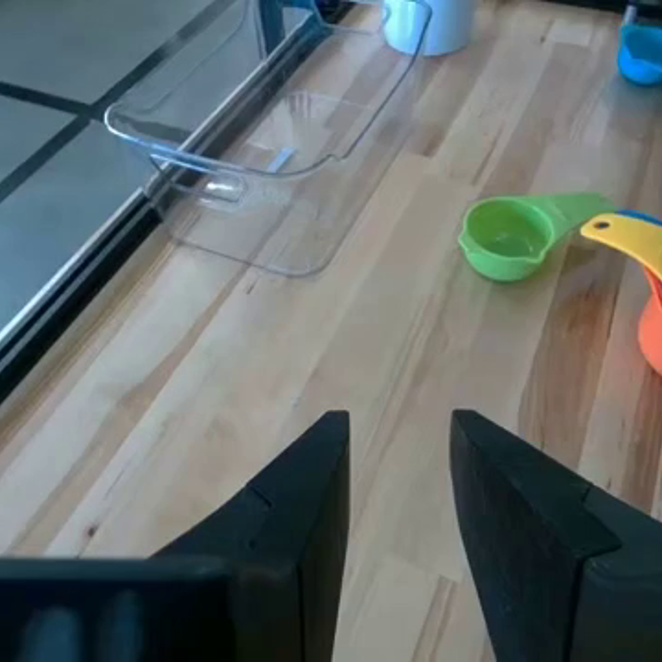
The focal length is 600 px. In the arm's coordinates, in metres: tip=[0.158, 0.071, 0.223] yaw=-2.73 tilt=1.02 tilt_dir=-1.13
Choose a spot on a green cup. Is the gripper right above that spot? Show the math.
Green cup: pixel (515, 223)
Going straight down, the gripper lands: below the image
Gap right in the image: about 0.101 m
Gap up in the image: about 0.297 m
Image right, in the arm's axes = (cos(yaw), sin(yaw)) = (cos(-2.73), sin(-2.73)) = (-0.916, -0.400)
Image up, in the arm's axes = (-sin(yaw), cos(yaw)) = (0.400, -0.916)
Move = gap right * image right + gap up * image up = 0.101 * (-0.916, -0.400) + 0.297 * (0.400, -0.916) = (0.026, -0.312) m
New position = tip + move = (0.158, 0.071) + (0.026, -0.312) = (0.184, -0.241) m
Length of the move = sqrt(0.026^2 + (-0.312)^2) = 0.313 m
Lined up (within 0.02 m)? 0.313 >= 0.02, so no
